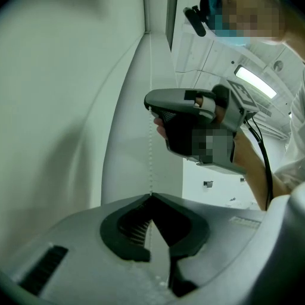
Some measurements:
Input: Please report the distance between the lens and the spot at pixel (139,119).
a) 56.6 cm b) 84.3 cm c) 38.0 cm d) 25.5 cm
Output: d)
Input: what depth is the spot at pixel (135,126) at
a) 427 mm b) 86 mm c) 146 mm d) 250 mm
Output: d)
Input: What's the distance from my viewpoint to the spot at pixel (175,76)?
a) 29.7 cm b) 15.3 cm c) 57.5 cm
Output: a)
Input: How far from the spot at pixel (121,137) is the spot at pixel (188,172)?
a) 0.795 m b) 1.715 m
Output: b)
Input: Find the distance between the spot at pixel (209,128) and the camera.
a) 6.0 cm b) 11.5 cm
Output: b)
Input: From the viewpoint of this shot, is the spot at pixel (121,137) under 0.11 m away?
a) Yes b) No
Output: b)
